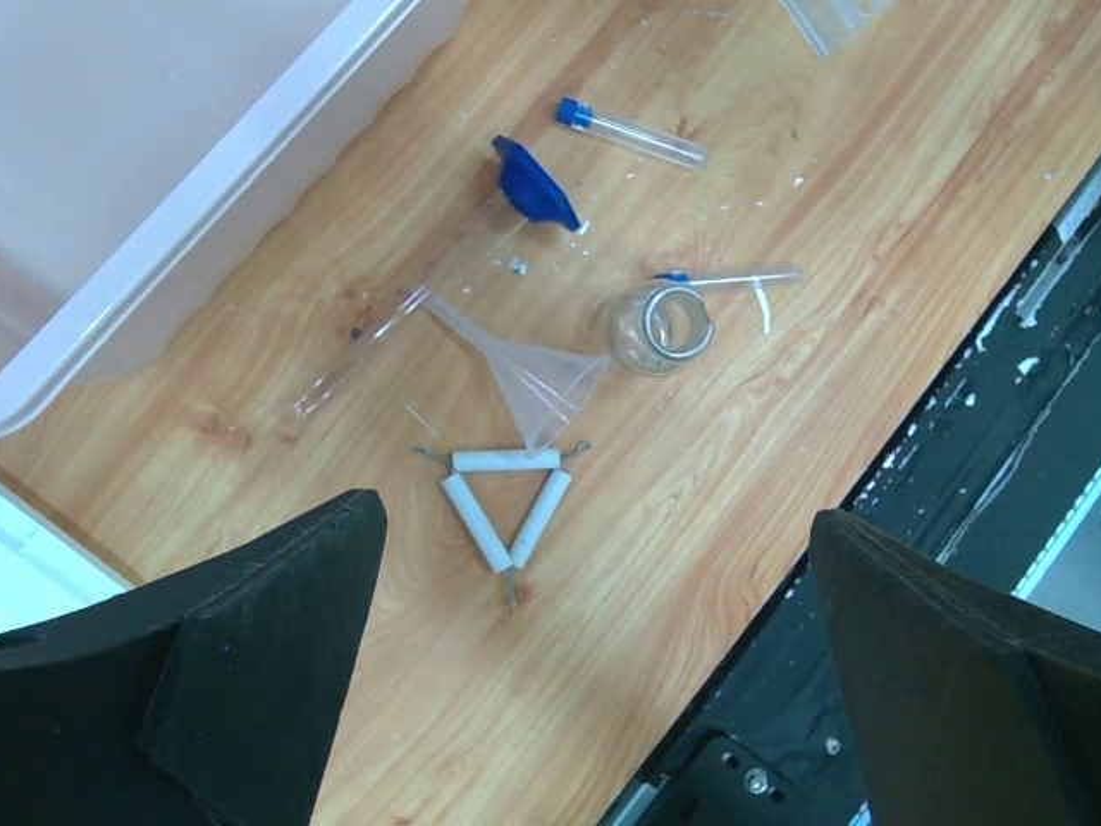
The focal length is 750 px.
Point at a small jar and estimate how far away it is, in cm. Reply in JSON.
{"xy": [656, 327], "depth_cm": 32.7}
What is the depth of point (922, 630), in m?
0.096
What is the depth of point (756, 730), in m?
0.421
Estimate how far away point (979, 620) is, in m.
0.087
